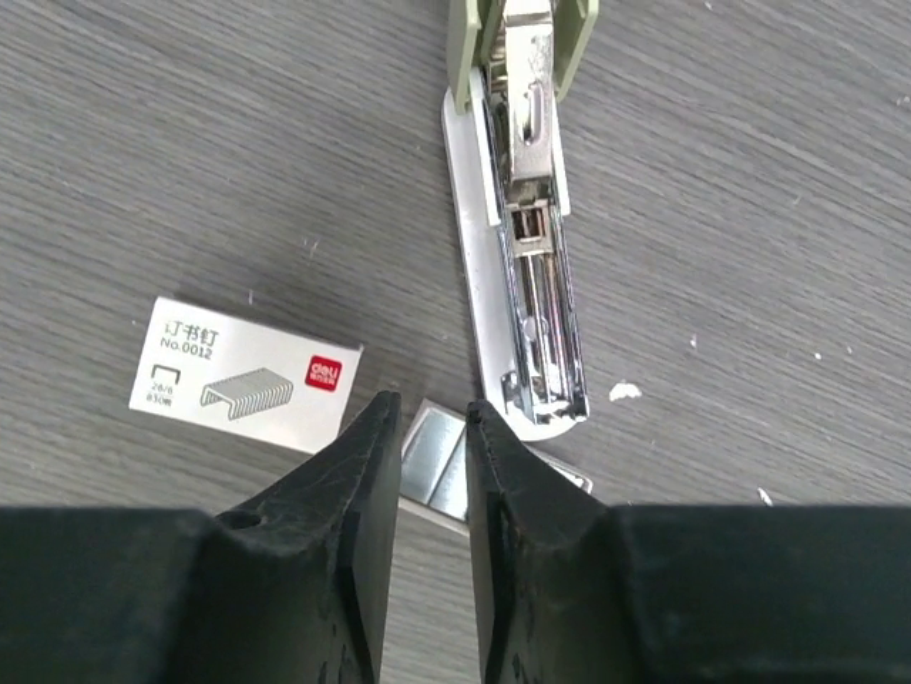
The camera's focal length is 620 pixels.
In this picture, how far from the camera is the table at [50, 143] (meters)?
0.17 meters from the camera.
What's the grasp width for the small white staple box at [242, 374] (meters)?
Something like 0.03 meters.
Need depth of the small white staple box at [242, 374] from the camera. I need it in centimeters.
It's roughly 16 centimeters from the lens.
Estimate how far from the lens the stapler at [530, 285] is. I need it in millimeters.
The depth is 161 millimeters.
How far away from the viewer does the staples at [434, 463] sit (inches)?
Estimated at 7 inches.
